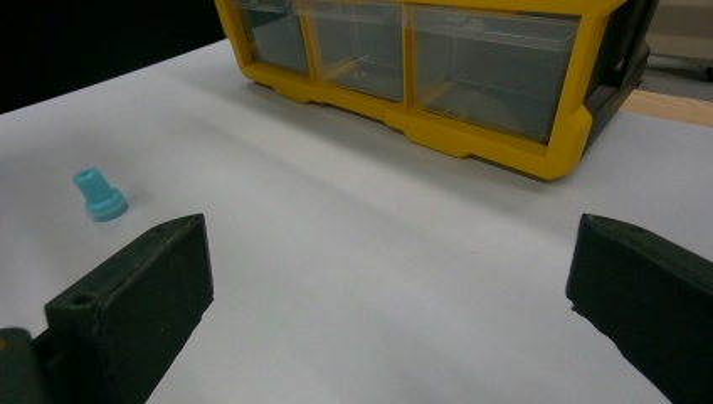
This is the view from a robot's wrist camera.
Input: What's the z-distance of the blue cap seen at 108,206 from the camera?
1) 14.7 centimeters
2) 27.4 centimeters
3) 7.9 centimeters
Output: 2
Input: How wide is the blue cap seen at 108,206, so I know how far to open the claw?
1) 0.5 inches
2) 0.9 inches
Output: 2
